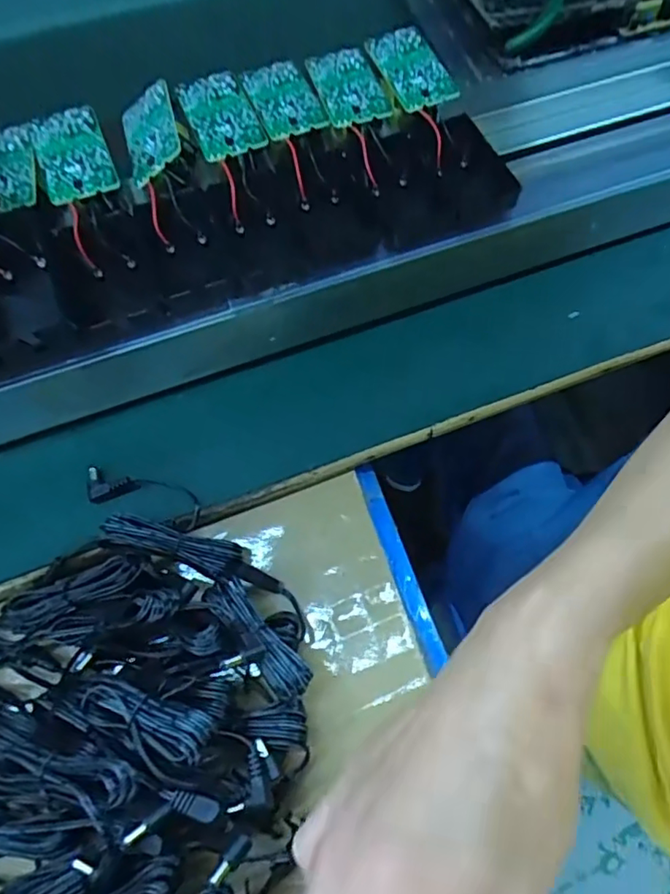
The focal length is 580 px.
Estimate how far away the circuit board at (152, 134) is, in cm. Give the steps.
Edges: (163, 80), (140, 188)
True size ≈ 6.5 cm
Size in the image = √((163 − 140)² + (188 − 80)²) = 110 px
Depth = focal length × true size / size in the image = 580 × 6.5 / 110 = 34.3 cm
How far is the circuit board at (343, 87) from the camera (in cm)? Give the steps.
Edges: (331, 53), (365, 123)
True size ≈ 4.8 cm
Size in the image = √((365 − 331)² + (123 − 53)²) = 78 px
Depth = focal length × true size / size in the image = 580 × 4.8 / 78 = 35.7 cm
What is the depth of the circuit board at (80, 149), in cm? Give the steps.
Edges: (58, 112), (87, 198)
True size ≈ 5.2 cm
Size in the image = √((87 − 58)² + (198 − 112)²) = 91 px
Depth = focal length × true size / size in the image = 580 × 5.2 / 91 = 33.1 cm
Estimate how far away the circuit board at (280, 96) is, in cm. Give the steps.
Edges: (267, 66), (303, 134)
True size ≈ 4.7 cm
Size in the image = √((303 − 267)² + (134 − 66)²) = 77 px
Depth = focal length × true size / size in the image = 580 × 4.7 / 77 = 35.4 cm
